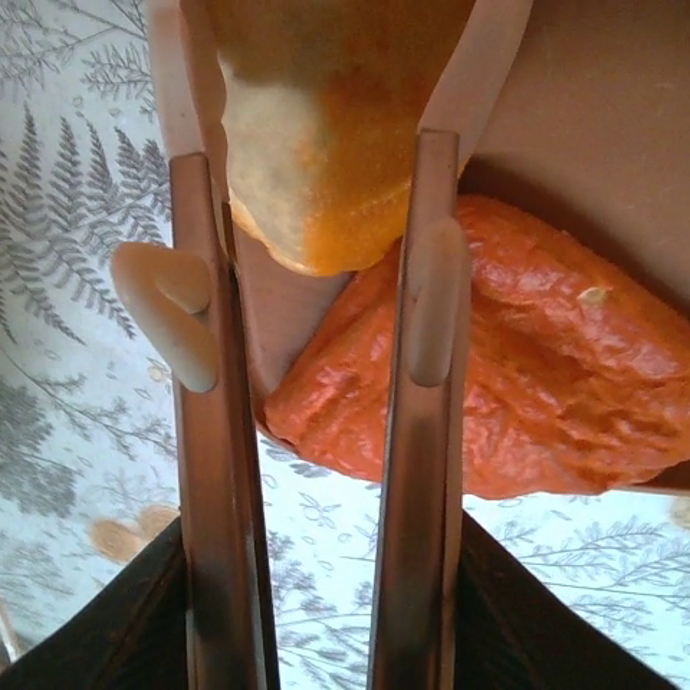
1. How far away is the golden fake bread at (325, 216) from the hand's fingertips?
3.2 in.
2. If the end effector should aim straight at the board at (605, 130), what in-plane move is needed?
Right: 3.3 in, up: 2.2 in.
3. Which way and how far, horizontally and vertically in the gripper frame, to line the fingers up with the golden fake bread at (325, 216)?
Right: 0.1 in, up: 1.5 in.
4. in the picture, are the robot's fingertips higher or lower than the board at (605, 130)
Lower.
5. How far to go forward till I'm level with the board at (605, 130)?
3.9 in.
